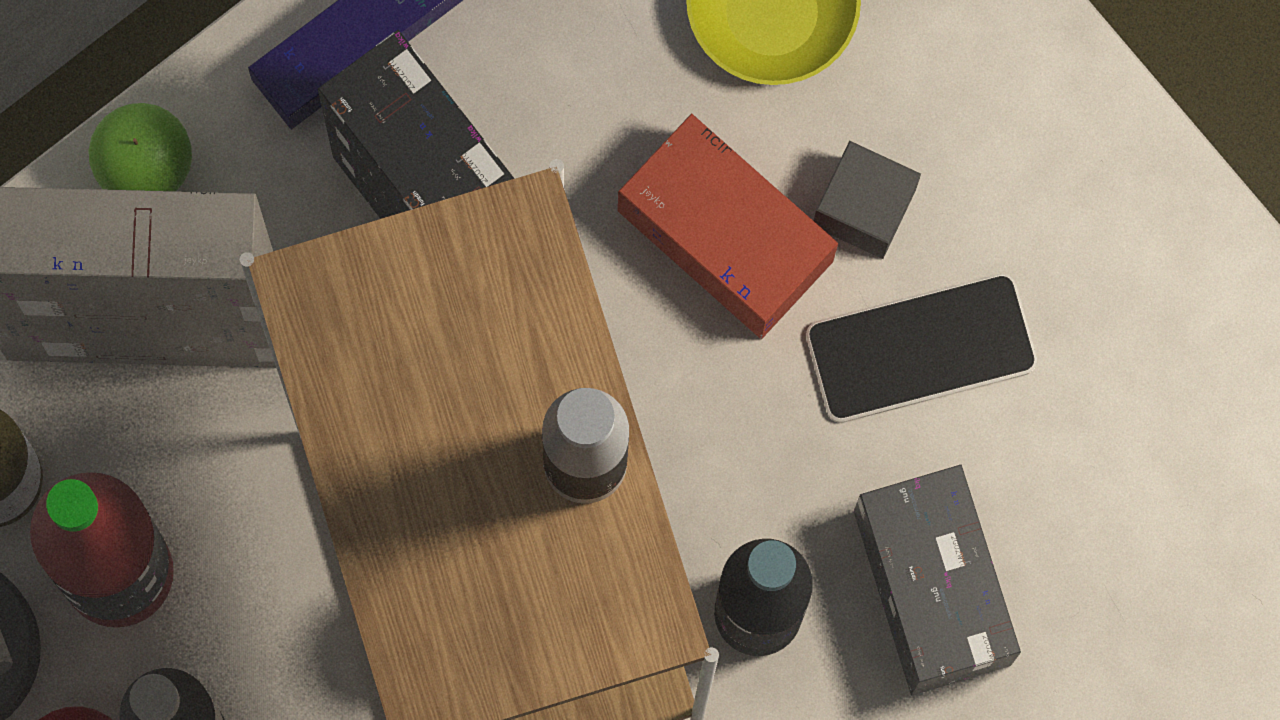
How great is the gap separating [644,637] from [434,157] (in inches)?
21.55

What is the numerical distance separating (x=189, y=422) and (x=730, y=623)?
1.333ft

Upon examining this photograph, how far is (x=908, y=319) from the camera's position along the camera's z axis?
3236 millimetres

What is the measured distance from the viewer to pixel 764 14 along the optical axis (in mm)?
3278

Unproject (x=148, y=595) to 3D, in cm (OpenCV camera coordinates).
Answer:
(-32.5, 15.6, 313.0)

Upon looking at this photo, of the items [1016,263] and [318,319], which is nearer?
[318,319]

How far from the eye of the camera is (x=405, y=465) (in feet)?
8.608

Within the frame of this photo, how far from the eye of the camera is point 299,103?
10.591 ft

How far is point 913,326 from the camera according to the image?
323.5 cm

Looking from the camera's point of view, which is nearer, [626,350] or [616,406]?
[616,406]

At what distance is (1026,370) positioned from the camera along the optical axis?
10.599 feet

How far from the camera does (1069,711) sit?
3.196 m

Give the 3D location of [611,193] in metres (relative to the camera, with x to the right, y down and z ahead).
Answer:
(-0.020, -0.115, 3.258)

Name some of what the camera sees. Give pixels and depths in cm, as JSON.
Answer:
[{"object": "bottle", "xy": [585, 445], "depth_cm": 248.0}, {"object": "box", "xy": [726, 226], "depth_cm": 318.9}]

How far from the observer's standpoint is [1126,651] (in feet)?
10.513

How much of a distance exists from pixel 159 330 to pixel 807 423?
451mm

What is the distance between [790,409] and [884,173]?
0.174 metres
